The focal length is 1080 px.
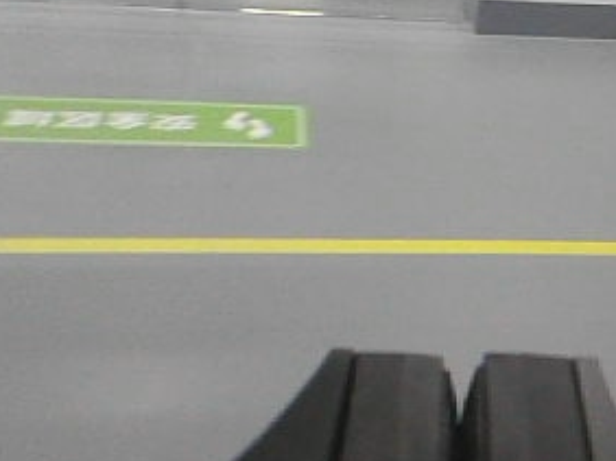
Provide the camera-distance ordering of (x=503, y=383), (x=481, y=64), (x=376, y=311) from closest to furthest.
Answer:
(x=503, y=383)
(x=376, y=311)
(x=481, y=64)

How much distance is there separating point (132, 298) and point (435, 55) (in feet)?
5.279

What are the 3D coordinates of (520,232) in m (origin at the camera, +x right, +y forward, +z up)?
(0.429, 2.158, -0.005)

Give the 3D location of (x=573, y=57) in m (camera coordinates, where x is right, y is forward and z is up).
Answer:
(0.813, 3.253, 0.531)

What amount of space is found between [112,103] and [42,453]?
4.432 feet

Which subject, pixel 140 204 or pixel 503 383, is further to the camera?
pixel 140 204

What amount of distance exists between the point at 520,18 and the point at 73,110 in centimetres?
148.0

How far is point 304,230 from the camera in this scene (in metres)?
2.120

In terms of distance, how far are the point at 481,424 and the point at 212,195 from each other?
7.071ft

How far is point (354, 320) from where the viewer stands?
1833mm

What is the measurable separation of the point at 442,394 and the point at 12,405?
5.125 feet

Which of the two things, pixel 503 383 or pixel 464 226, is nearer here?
pixel 503 383

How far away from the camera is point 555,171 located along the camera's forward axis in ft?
8.015

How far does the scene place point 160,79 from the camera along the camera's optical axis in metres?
2.873

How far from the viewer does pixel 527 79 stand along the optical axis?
9.998 ft

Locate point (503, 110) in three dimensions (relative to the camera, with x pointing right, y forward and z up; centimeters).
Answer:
(51.1, 279.9, 31.6)

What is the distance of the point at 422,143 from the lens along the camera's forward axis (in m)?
2.559

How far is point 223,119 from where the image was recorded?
2.645 m

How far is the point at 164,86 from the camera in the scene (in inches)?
111.06

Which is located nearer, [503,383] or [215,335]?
[503,383]

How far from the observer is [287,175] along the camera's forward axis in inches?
92.88

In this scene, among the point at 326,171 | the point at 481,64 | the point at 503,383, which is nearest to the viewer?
the point at 503,383

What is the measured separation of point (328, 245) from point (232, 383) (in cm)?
48.3
